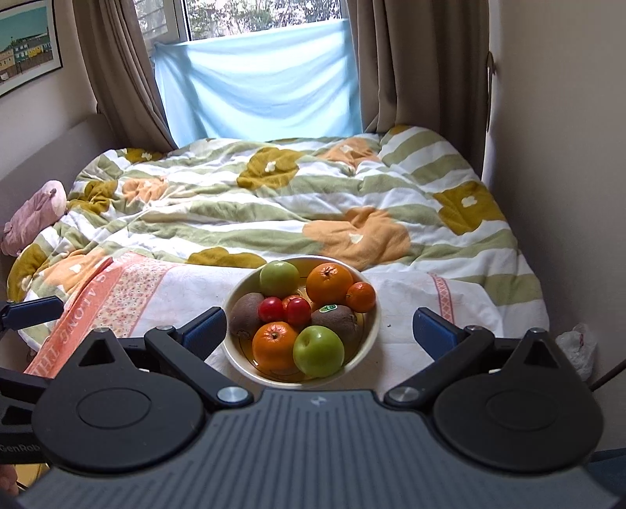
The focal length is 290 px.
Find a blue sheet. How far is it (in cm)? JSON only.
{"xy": [266, 86], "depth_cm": 138.2}
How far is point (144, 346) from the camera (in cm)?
7.8
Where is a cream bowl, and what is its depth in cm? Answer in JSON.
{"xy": [374, 325], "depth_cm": 31.6}
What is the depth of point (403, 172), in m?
1.008
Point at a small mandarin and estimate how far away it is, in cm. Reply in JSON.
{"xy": [361, 296], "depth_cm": 33.1}
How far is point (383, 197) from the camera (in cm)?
84.3
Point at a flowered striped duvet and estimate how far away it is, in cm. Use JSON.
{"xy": [297, 196], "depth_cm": 89.6}
